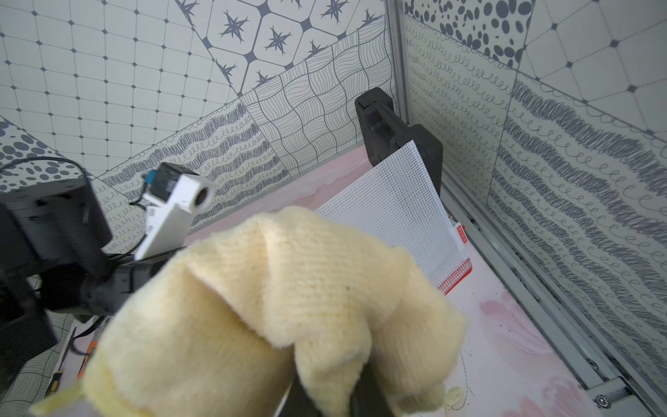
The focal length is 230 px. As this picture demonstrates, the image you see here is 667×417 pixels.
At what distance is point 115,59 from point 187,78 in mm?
119

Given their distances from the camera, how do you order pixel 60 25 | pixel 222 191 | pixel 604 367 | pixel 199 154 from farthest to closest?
pixel 222 191, pixel 199 154, pixel 60 25, pixel 604 367

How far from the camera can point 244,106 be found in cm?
56.7

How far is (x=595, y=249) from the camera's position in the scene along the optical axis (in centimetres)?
30.0

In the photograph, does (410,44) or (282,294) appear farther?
(410,44)

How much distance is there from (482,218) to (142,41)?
74.5 cm

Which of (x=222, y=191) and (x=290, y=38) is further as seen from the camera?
(x=222, y=191)

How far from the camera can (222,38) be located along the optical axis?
18.44 inches

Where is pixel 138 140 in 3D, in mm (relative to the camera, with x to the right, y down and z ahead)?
(-454, -143, 551)

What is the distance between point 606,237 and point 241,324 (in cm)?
41.7

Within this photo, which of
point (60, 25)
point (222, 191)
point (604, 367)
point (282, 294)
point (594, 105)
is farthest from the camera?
point (222, 191)

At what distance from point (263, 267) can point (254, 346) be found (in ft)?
0.077

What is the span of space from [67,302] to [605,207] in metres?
0.572

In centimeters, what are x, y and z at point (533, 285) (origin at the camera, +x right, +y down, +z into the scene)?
(34.5, 12.6, 39.5)

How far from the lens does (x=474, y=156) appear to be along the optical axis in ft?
1.552

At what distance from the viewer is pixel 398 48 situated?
566 millimetres

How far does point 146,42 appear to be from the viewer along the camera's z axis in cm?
43.9

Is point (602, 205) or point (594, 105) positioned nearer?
point (594, 105)

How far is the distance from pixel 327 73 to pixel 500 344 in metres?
0.608

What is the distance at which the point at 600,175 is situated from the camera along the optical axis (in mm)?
258

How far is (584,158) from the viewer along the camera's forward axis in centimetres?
26.7

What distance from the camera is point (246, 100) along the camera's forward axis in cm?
55.9

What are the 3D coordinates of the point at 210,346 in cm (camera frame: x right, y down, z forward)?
(-3.4, 3.7, 6.7)
